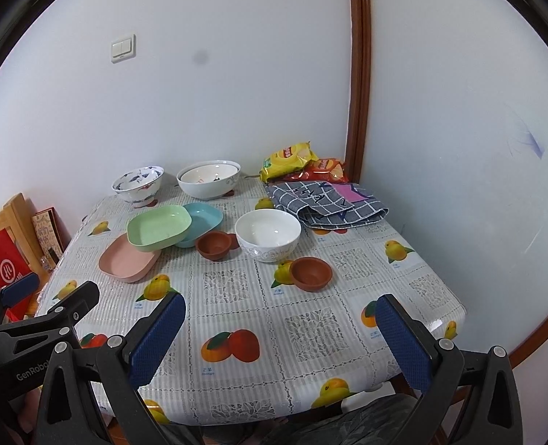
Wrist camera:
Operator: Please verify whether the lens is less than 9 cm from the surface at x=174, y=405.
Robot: No.
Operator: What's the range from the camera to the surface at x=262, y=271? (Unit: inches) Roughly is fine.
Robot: Depth: 16 in.
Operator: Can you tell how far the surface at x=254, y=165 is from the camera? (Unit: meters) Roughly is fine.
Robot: Roughly 0.77 m.
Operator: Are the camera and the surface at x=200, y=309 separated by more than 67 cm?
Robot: No.
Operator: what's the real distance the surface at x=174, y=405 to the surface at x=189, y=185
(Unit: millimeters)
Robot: Just about 504 mm.
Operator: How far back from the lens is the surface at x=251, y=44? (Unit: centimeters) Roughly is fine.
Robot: 55 cm, roughly.
